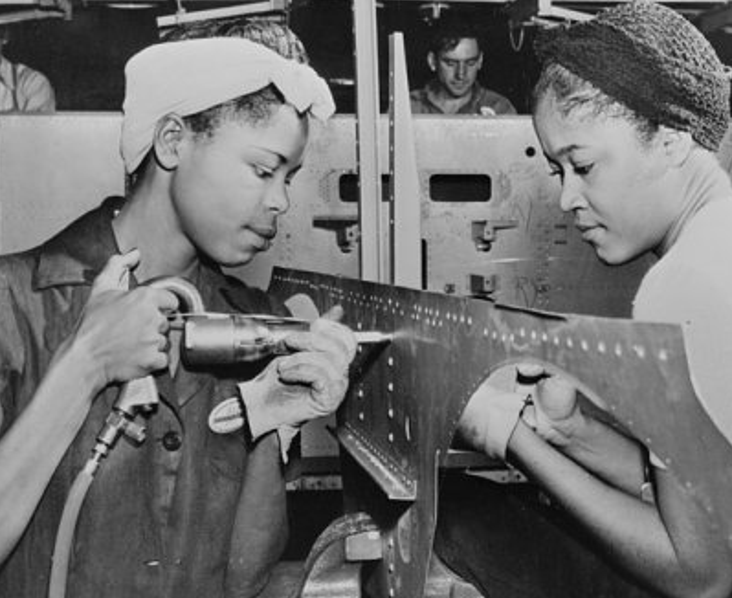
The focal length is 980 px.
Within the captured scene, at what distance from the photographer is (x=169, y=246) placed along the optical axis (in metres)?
1.19

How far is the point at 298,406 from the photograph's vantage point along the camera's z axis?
1188 millimetres

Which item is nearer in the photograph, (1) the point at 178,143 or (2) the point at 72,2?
(1) the point at 178,143

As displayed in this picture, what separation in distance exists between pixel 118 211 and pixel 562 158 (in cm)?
54

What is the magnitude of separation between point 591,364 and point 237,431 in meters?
0.62

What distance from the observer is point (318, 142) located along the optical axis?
136 centimetres

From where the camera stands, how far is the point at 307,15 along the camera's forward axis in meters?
1.51

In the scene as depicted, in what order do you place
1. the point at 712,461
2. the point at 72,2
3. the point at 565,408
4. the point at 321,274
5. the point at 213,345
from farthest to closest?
the point at 72,2
the point at 321,274
the point at 213,345
the point at 565,408
the point at 712,461

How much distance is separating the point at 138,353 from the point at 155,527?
0.80 feet

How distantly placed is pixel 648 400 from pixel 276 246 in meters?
0.77

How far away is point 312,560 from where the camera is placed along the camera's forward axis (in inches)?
44.1

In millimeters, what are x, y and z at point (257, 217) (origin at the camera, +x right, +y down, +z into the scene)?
(-127, -96, 1167)

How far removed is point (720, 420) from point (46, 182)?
98 centimetres

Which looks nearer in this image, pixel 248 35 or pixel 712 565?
pixel 712 565

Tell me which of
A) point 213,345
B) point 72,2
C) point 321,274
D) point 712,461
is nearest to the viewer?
point 712,461

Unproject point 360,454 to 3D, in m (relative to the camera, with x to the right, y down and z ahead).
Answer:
(-0.01, 0.19, 1.18)

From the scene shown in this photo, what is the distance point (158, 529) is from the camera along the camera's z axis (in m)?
1.24

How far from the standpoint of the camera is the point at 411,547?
1.00m

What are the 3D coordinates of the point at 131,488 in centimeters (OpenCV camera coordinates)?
(-29, 23, 122)

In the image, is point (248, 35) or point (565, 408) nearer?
point (565, 408)

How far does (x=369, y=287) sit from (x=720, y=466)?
1.65 feet

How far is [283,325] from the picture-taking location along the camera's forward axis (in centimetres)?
112

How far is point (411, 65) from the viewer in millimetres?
1614
